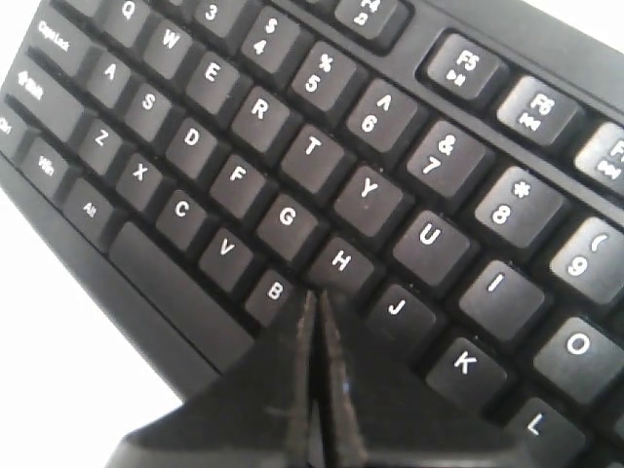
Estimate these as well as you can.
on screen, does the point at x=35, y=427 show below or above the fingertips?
Below.
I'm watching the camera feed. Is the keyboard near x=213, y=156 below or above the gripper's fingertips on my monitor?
Above.
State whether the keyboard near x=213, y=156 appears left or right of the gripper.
Left.
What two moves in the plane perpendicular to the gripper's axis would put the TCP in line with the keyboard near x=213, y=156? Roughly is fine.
0.03 meters left, 0.04 meters up.
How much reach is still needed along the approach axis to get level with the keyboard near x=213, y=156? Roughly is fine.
0.04 meters.
